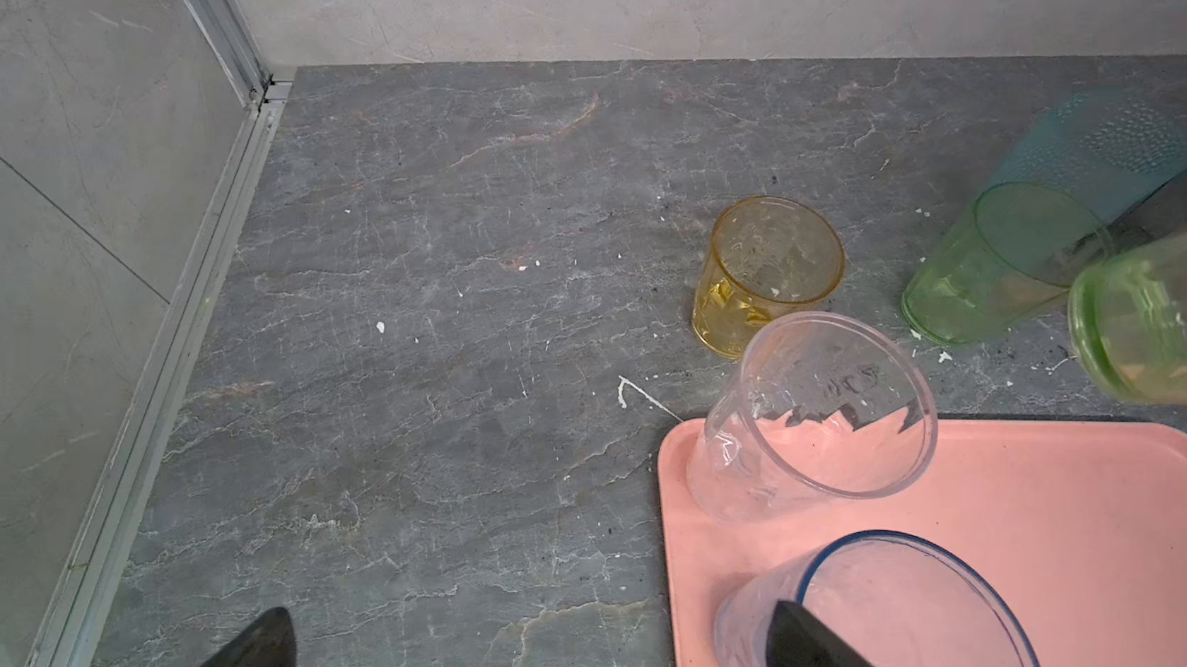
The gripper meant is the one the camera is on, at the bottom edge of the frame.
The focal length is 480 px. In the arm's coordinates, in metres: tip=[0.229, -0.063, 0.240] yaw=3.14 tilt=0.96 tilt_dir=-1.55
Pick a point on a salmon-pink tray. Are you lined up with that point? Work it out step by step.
Salmon-pink tray: pixel (1072, 508)
Going straight down, the gripper lands at: (539, 643)
Gap right in the image: about 0.362 m
Gap up in the image: about 0.071 m
Image right, in the arm's axes = (cos(yaw), sin(yaw)) = (cos(3.14), sin(3.14)) = (-1.000, 0.002)
Image up, in the arm's axes = (-sin(yaw), cos(yaw)) = (-0.002, -1.000)
Move = gap right * image right + gap up * image up = 0.362 * (-1.000, 0.002) + 0.071 * (-0.002, -1.000) = (-0.362, -0.070) m
Goal = tip + move = (0.229, -0.063) + (-0.362, -0.070) = (-0.133, -0.133) m
Length of the move = sqrt((-0.362)^2 + (-0.070)^2) = 0.369 m
Lined up (within 0.02 m)? 0.369 >= 0.02, so no
